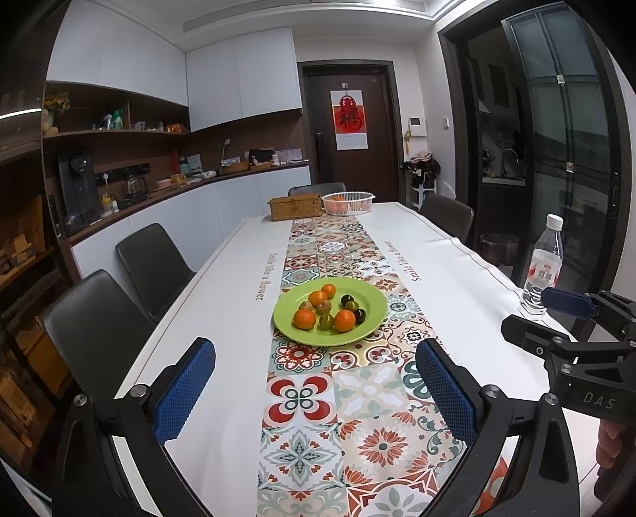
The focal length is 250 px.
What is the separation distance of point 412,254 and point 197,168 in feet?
7.541

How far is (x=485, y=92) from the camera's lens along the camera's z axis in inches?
59.44

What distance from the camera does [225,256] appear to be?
0.840 metres

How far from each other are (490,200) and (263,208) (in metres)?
2.123

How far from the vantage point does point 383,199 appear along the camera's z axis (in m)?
2.551

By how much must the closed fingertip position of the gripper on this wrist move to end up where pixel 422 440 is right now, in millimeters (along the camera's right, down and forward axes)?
(130, 171, 90)

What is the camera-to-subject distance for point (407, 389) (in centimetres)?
29.7

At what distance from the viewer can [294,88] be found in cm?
163.3

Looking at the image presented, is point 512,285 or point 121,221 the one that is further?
point 121,221

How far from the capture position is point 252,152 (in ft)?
6.857

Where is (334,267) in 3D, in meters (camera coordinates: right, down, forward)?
(0.053, -0.007, 0.664)

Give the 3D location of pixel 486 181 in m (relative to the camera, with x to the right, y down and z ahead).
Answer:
(1.559, -0.806, 1.720)

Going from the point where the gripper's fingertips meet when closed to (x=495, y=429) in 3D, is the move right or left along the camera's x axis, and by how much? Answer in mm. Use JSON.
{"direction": "right", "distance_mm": 54}

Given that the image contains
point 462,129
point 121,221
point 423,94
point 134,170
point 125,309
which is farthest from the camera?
point 423,94

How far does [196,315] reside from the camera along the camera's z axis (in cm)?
52.4

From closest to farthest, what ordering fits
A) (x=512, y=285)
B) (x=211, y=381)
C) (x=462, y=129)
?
1. (x=211, y=381)
2. (x=512, y=285)
3. (x=462, y=129)

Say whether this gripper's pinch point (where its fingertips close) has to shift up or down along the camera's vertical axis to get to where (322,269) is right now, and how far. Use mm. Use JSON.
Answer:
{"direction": "up", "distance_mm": 38}

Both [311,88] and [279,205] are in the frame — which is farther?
[311,88]

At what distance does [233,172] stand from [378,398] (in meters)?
2.193

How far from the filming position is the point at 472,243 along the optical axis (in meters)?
1.928

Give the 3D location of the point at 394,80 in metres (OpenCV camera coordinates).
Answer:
(0.798, -1.912, 1.829)

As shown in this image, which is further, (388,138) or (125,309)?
(388,138)

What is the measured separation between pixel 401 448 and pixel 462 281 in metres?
0.436

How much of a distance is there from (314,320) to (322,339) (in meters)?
0.048

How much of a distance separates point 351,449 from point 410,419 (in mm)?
84

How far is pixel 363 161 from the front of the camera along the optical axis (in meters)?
2.376

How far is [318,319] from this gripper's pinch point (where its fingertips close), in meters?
0.336
